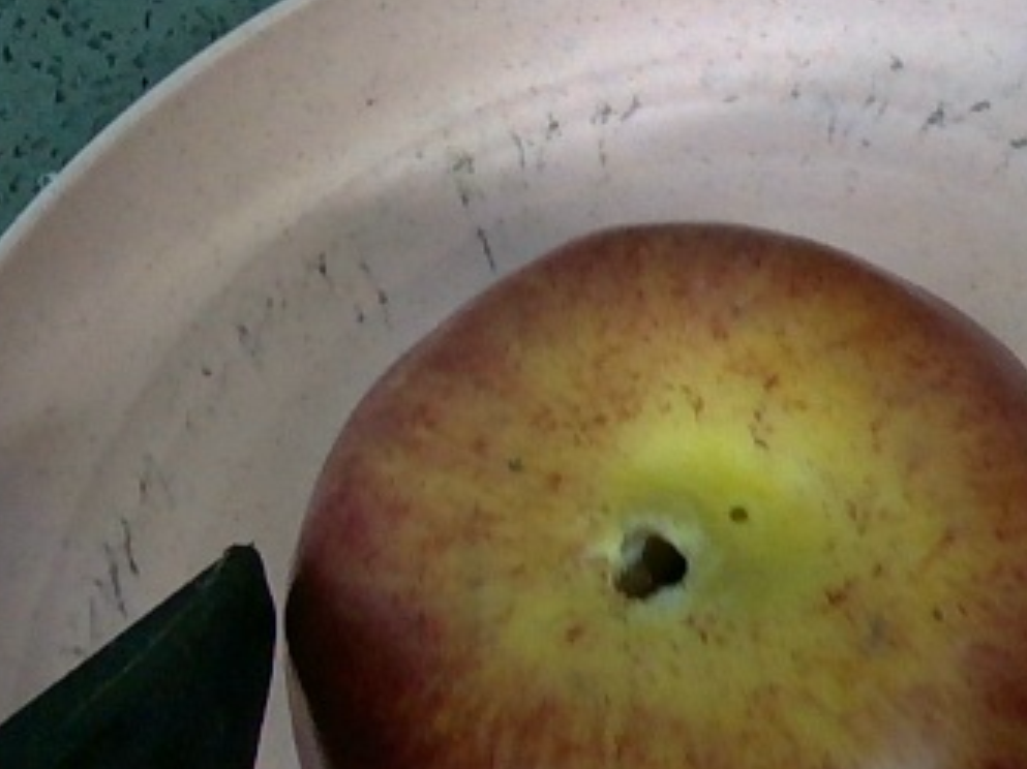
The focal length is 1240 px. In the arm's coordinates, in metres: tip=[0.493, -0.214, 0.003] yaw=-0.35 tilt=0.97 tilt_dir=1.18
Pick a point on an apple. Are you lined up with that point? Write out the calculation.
Apple: pixel (712, 621)
Where the gripper would land if it went straight down: (755, 601)
Offset right in the image ~ -0.006 m
Offset up in the image ~ -0.005 m
Image right, in the arm's axes = (cos(yaw), sin(yaw)) = (cos(-0.35), sin(-0.35)) = (0.939, -0.343)
Image up, in the arm's axes = (-sin(yaw), cos(yaw)) = (0.343, 0.939)
Move = offset right * image right + offset up * image up = -0.006 * (0.939, -0.343) + (-0.005) * (0.343, 0.939) = (-0.007, -0.003) m
Target = tip + move = (0.493, -0.214) + (-0.007, -0.003) = (0.486, -0.217) m
Distance to move = sqrt((-0.007)**2 + (-0.003)**2) = 0.008 m
Lined up (within 0.02 m)? 0.008 < 0.02, so yes
